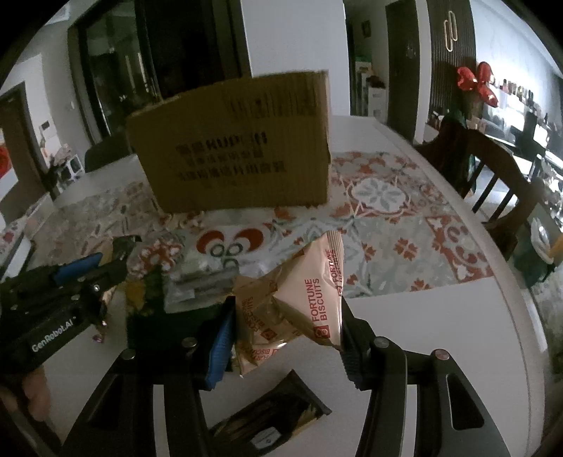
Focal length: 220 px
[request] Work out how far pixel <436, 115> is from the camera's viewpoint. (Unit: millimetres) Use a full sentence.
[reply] Looking through the camera, pixel <436, 115> is about 1526 mm away.
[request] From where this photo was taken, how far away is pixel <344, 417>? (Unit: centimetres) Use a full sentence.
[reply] Pixel <344, 417> has a depth from the camera of 10.2 cm.
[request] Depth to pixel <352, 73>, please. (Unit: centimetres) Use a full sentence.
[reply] The distance between the lens and pixel <352, 73> is 259.7 cm.
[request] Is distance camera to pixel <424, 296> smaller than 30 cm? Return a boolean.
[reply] True
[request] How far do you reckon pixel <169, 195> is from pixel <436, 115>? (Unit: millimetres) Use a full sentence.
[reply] Measured point to point, pixel <169, 195> and pixel <436, 115> are 2457 mm apart.
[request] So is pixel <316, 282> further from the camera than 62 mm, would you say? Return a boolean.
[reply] True
